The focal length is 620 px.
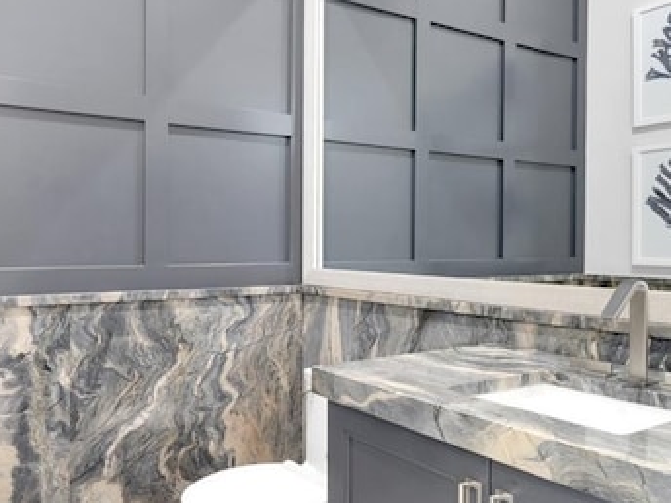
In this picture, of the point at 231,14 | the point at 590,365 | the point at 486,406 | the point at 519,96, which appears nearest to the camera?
the point at 486,406

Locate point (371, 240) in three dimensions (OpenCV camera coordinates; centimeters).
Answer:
(12, -4, 227)

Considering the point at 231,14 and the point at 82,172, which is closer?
the point at 82,172

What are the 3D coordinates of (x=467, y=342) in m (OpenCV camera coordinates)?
(0.38, 0.27, 1.91)

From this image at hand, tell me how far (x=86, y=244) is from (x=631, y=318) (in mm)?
1513

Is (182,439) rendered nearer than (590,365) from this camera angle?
No

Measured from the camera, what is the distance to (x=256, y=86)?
92.5 inches

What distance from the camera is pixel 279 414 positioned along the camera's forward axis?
2405 millimetres

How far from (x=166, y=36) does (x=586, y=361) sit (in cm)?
162

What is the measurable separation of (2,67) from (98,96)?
0.30 metres

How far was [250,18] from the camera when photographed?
2328mm

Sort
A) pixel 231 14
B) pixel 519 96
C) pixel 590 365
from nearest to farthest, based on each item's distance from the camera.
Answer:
pixel 590 365 < pixel 519 96 < pixel 231 14

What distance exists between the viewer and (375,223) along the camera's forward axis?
2271 mm

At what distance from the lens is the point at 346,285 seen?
230 centimetres

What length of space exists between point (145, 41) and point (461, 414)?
1.60 metres

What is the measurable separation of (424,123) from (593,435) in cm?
130

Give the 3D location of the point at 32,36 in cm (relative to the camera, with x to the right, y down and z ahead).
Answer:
(-94, -67, 181)

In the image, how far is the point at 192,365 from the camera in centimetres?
215

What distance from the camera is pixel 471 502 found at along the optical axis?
113 cm

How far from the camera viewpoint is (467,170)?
6.47 feet

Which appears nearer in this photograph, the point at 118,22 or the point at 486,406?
the point at 486,406

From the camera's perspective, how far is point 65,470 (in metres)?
1.83

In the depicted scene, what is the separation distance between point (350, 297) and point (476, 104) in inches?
30.4
